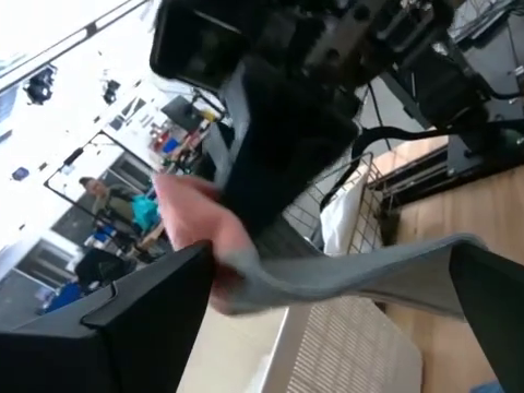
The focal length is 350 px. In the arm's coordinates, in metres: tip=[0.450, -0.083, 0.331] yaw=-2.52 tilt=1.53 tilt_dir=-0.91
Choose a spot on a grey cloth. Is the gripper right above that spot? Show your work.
Grey cloth: at (402, 285)
Going straight down, the gripper lands at: (344, 263)
Offset right in the picture ≈ 0.007 m
Offset up in the picture ≈ 0.005 m (measured in the arm's xy plane; from this camera angle, the point appears below the landing spot)
Picture right, in the arm's axes = (cos(yaw), sin(yaw)) = (cos(-2.52), sin(-2.52)) = (-0.813, -0.582)
Picture up, in the arm's axes = (-sin(yaw), cos(yaw)) = (0.582, -0.813)
Move = offset right · picture right + offset up · picture up = 0.007 · (-0.813, -0.582) + 0.005 · (0.582, -0.813) = (-0.003, -0.008) m
Target = tip + move = (0.450, -0.083) + (-0.003, -0.008) = (0.447, -0.091) m
Length of the move = √((-0.003)² + (-0.008)²) = 0.009 m
Lined up (within 0.02 m)? 0.009 < 0.02, so yes
